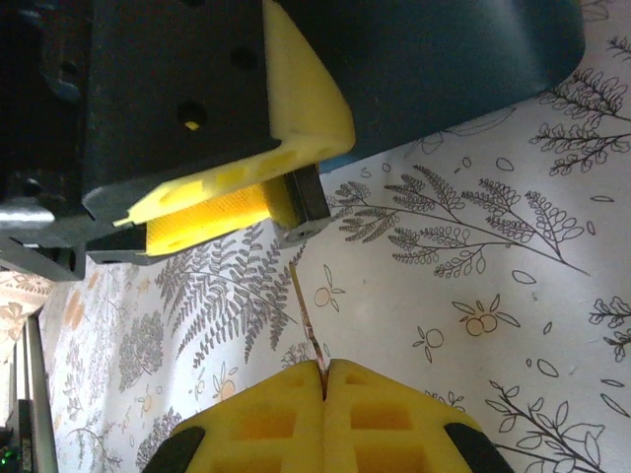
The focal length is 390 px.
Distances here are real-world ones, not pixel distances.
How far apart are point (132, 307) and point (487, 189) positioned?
27.2 cm

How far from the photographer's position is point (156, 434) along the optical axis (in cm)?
20.6

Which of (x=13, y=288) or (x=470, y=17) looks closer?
(x=470, y=17)

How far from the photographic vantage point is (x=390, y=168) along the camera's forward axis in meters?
0.154

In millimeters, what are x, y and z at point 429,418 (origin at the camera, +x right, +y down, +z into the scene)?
(19, 31, 65)

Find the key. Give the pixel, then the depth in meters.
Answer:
(305, 315), 0.154 meters

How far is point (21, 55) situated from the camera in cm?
7.4

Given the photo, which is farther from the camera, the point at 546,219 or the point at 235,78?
the point at 546,219

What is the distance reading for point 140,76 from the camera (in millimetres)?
71

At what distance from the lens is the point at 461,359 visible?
108 millimetres

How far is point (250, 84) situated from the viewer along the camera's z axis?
0.259 feet

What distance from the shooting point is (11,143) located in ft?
0.229

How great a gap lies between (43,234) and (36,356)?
0.495 m

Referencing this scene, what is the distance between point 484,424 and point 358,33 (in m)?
0.106

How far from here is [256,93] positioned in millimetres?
79

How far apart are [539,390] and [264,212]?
3.52 inches

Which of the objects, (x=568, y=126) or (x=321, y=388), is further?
(x=568, y=126)

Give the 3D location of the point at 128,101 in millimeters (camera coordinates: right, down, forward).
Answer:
(-34, -24, 69)

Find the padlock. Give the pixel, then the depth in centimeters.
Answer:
(302, 202), 10.2 centimeters
